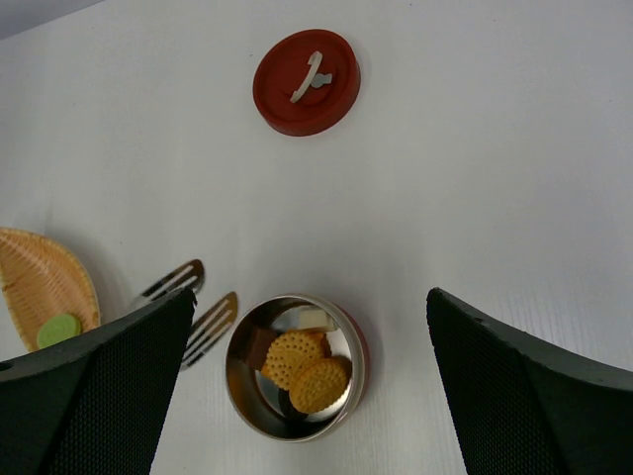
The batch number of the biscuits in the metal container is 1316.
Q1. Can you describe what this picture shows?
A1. A black gripper is over a white surface with an open metal container of biscuits, a round red lid, two forks and part of a woven basket holding a green round object.

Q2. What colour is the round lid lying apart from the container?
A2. The round lid is red.

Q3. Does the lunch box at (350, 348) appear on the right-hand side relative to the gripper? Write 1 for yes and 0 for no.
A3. 1

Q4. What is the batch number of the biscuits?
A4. Batch number 1316.

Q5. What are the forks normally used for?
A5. Picking up and eating food.

